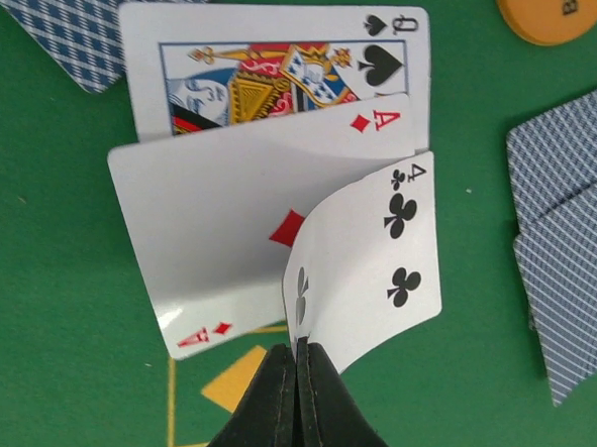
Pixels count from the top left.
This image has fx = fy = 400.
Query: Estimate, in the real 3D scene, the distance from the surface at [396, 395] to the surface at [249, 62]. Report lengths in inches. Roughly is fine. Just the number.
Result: 5
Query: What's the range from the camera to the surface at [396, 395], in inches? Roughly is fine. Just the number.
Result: 6
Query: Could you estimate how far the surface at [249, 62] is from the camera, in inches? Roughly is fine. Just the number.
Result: 4
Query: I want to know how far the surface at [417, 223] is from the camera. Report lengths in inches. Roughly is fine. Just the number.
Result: 5
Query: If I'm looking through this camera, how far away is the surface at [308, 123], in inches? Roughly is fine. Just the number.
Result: 4
